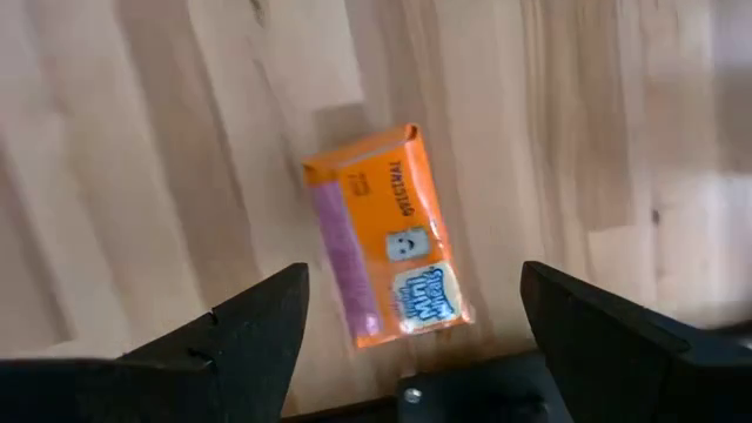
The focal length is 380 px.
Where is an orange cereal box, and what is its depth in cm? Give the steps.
Location: (369, 178)
Edge pixels: (359, 140), (412, 333)
Apparent span = √((412 − 359)² + (333 − 140)²) = 200 px
Physical span ≈ 6.8 cm
Depth = focal length × physical span / apparent span = 380 × 6.8 / 200 = 12.9 cm
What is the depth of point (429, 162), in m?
0.245
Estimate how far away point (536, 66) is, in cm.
23.8
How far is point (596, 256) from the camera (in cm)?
26.0
